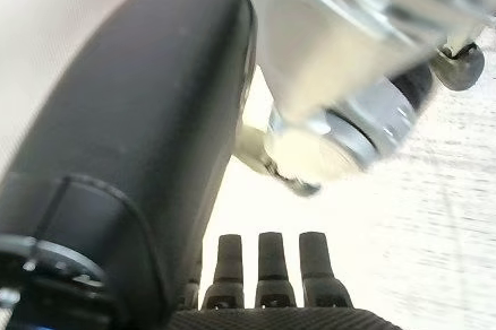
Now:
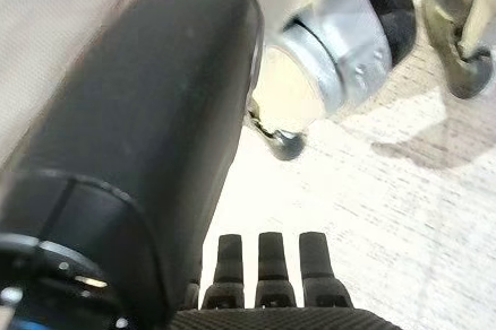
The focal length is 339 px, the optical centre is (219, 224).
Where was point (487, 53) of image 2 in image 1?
[473, 45]
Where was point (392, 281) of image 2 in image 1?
[451, 281]
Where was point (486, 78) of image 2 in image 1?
[479, 68]
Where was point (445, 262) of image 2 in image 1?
[495, 248]
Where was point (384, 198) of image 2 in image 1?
[416, 203]
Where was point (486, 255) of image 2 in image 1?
out of view
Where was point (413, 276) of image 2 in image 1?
[470, 269]
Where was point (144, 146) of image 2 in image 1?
on the gripper
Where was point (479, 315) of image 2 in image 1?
out of view
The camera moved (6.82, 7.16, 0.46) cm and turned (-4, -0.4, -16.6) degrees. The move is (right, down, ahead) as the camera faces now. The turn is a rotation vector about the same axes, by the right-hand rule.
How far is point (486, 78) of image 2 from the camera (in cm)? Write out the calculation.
Match in image 1: (479, 68)
Lens distortion: small
With the camera's turn undone = (479, 68) rotated by (4, 0.4, 16.6) degrees = (528, 123)
Parallax in y = 123 − 78 = 45 px
Pixels from centre = 123 − 224 = -101 px
Depth = (focal length × move down − pixels from centre × move ahead) ÷ parallax = (339 × 7.16 − (-101) × 0.46) ÷ 45 = (2427.24 − (-46.46)) ÷ 45 = 2473.7 ÷ 45 = 55.0 cm
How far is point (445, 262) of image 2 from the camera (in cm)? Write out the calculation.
Match in image 1: (495, 248)
Lens distortion: small
With the camera's turn undone = (495, 248) rotated by (4, 0.4, 16.6) degrees = (481, 302)
Parallax in y = 302 − 262 = 40 px
Pixels from centre = 302 − 224 = 78 px
Depth = (focal length × move down − pixels from centre × move ahead) ÷ parallax = (339 × 7.16 − 78 × 0.46) ÷ 40 = (2427.24 − 35.88) ÷ 40 = 2391.36 ÷ 40 = 59.8 cm
